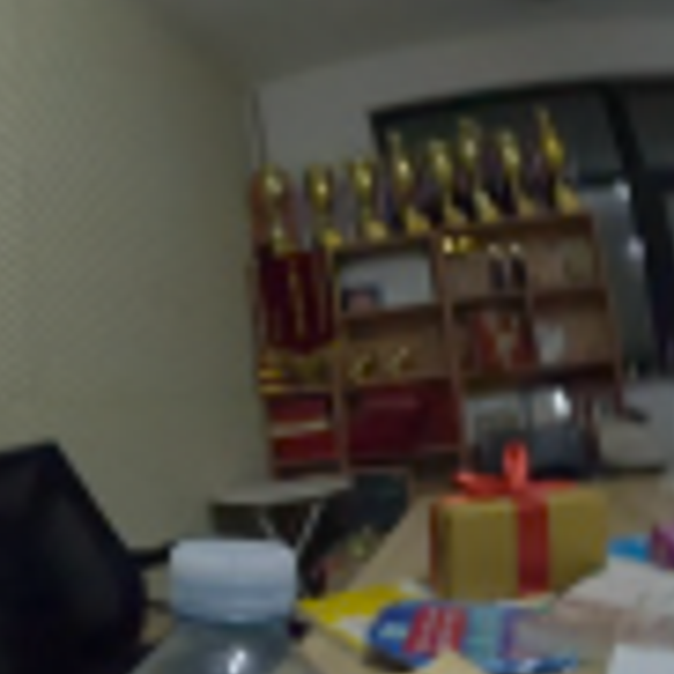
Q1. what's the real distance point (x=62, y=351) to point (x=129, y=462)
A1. About 0.52 m

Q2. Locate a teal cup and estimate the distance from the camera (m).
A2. Teal cup not found

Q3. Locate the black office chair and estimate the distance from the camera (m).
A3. (x=40, y=566), 1.37 m

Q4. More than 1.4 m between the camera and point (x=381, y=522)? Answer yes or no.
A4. Yes

